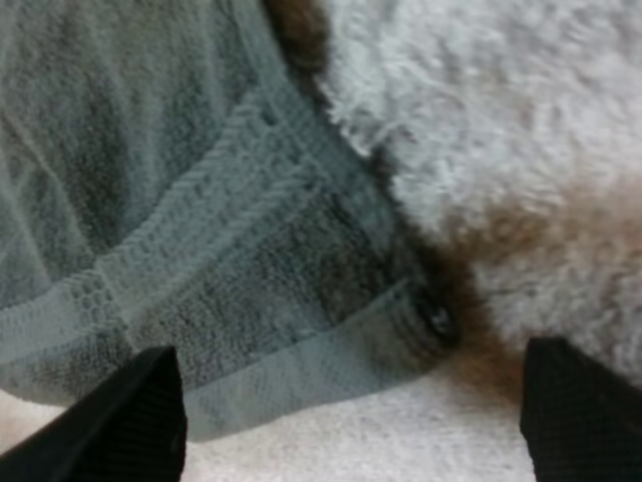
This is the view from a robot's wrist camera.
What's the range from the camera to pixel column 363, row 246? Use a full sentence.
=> The range from the camera to pixel column 363, row 246 is 13.8 cm.
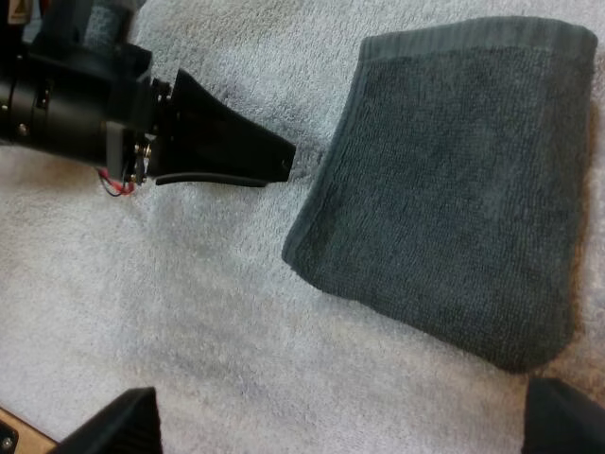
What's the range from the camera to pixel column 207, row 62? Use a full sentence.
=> The range from the camera to pixel column 207, row 62 is 41.9 cm.
